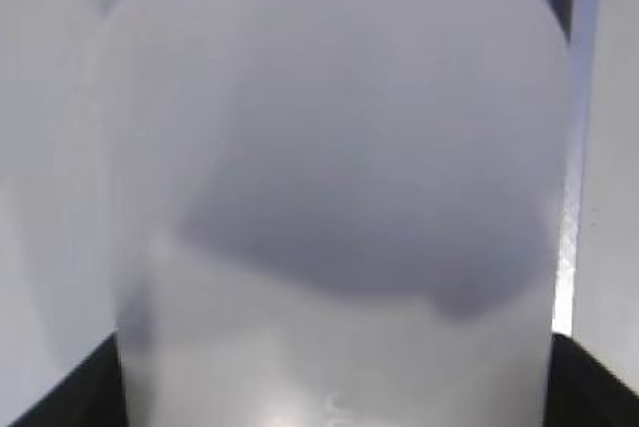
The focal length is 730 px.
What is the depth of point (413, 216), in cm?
9.6
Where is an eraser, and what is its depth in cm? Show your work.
Pixel: (334, 277)
Opposite edges: (117, 283), (551, 283)
Size in pixels = 551 - 117 = 434 px
Physical size ≈ 5.8 cm
Depth = focal length × physical size / size in pixels = 730 × 5.8 / 434 = 9.8 cm
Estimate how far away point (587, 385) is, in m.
0.096
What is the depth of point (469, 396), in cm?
10.5
